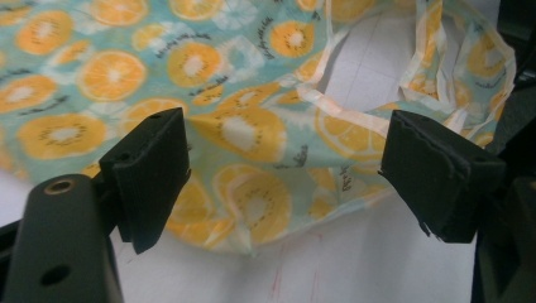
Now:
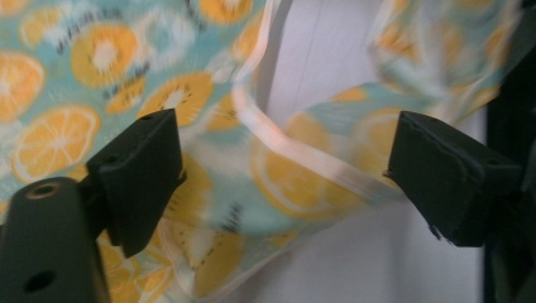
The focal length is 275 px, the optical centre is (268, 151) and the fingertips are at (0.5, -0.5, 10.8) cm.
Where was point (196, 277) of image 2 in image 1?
[250, 233]
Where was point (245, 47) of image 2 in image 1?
[306, 73]
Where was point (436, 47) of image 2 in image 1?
[453, 97]
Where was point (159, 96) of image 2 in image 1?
[235, 96]
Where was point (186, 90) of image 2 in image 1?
[257, 91]
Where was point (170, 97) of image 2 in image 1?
[244, 95]
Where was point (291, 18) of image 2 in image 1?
[340, 61]
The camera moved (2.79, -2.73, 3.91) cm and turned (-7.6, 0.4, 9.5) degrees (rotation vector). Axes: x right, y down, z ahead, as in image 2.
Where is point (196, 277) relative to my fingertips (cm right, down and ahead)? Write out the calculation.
Same point in image 1: (250, 233)
Lens distortion: small
Corrected for the turn = (250, 233) rotated by (7.6, -0.4, -9.5) degrees = (259, 197)
Parallax in y = 197 - 277 = -80 px
Pixels from centre = 197 - 151 = 46 px
Depth = (focal length · move down - pixels from centre · move ahead) / parallax = (275 · (-2.73) - 46 · 3.91) / (-80) = (-750.75 - 179.86) / (-80) = -930.61 / (-80) = 11.6 cm
Right of the camera = (x - centre x) · depth / focal length = (196 - 268) · 11.6 / 275 = -3.0 cm
Down from the camera = (y - centre y) · depth / focal length = (277 - 151) · 11.6 / 275 = 5.3 cm
Offset = (right, down, depth) - fingertips = (-3.0, 5.3, 11.6) - (0.5, -0.5, 10.8) = (-3.5, 5.8, 0.8) cm
Between the fingers? no
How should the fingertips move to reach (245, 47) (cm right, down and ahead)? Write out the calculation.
Same point in image 1: (306, 73)
Lens distortion: small
Corrected for the turn = (306, 73) rotated by (7.6, -0.4, -9.5) degrees = (289, 27)
Parallax in x = 289 - 245 = 44 px
Pixels from centre = 289 - 268 = 21 px
Depth = (focal length · move right - pixels from centre · move ahead) / parallax = (275 · 2.79 - 21 · 3.91) / 44 = (767.25 - 82.11) / 44 = 685.14 / 44 = 15.6 cm
Right of the camera = (x - centre x) · depth / focal length = (245 - 268) · 15.6 / 275 = -1.3 cm
Down from the camera = (y - centre y) · depth / focal length = (47 - 151) · 15.6 / 275 = -5.9 cm
Offset = (right, down, depth) - fingertips = (-1.3, -5.9, 15.6) - (0.5, -0.5, 10.8) = (-1.8, -5.4, 4.8) cm
Between the fingers? no
